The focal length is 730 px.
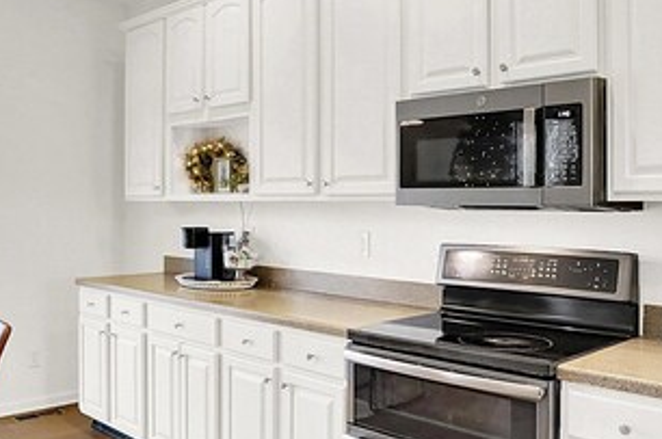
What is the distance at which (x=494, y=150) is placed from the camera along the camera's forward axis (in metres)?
2.64

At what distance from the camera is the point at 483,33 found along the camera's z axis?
268 centimetres

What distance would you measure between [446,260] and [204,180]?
1560 mm

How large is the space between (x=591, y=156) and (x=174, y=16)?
255cm

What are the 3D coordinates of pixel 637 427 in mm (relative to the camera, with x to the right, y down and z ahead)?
(804, 552, 2027)

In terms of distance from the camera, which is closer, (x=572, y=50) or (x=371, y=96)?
(x=572, y=50)

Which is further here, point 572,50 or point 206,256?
point 206,256

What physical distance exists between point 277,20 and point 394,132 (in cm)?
91

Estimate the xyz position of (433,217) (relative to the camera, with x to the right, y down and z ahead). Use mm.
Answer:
(437, -10, 3230)

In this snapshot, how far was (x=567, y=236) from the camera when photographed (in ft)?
9.29

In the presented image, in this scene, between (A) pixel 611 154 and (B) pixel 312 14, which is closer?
(A) pixel 611 154

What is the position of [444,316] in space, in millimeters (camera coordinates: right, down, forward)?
(444, 389, 2972)

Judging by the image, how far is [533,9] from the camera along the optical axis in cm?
254

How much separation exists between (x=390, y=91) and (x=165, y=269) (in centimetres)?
222

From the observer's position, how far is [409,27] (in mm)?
2915

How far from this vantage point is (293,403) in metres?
2.94

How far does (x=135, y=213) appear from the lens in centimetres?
492

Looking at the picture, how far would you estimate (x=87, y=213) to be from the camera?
15.7 ft

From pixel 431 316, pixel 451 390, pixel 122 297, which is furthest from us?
pixel 122 297

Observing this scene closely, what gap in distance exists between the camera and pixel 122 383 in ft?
12.5

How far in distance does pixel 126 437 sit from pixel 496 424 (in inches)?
95.9

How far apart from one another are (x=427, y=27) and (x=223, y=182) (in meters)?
1.53

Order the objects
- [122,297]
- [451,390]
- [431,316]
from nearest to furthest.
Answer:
[451,390] < [431,316] < [122,297]
